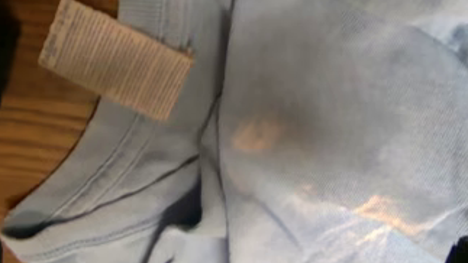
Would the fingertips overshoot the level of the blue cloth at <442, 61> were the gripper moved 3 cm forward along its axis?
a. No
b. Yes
a
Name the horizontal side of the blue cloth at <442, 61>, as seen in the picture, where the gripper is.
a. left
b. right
a
